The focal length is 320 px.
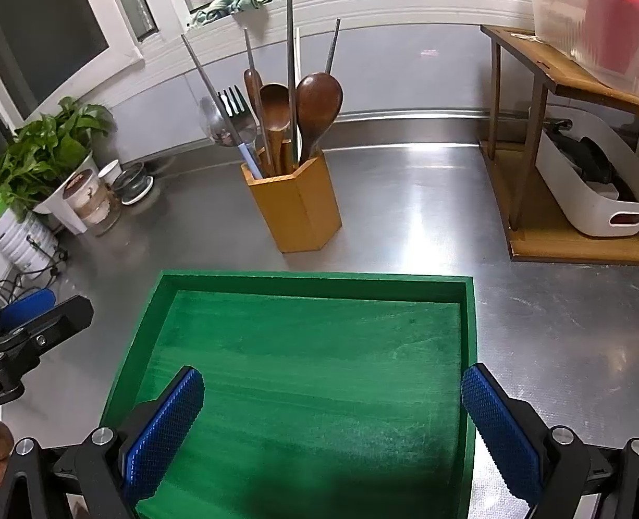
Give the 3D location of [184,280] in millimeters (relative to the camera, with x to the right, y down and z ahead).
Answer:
(-150, 22, 334)

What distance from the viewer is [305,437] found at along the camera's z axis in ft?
0.731

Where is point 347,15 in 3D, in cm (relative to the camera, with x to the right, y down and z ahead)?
(3.4, -32.4, 33.3)

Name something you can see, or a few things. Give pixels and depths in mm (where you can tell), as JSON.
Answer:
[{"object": "wooden utensil holder", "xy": [297, 209], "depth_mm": 314}, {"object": "wooden shelf", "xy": [607, 94]}, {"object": "potted plant", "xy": [44, 157]}, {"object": "green wooden tray", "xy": [315, 283], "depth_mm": 287}]

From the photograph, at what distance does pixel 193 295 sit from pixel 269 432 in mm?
184

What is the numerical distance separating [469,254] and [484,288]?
0.045 m

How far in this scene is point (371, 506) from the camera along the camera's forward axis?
176 mm

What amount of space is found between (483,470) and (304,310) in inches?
8.40

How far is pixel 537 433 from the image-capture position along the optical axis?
0.060 m

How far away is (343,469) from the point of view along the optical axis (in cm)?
20.0

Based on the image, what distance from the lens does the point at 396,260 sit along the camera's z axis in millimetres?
326

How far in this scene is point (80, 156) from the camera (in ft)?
1.553

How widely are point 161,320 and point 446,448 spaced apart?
12.30 inches

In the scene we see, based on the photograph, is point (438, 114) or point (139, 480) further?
point (438, 114)

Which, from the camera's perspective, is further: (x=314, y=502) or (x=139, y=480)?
(x=314, y=502)

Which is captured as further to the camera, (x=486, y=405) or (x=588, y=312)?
(x=588, y=312)

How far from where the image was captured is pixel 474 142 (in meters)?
0.425

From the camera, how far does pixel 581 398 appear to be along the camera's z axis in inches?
7.26
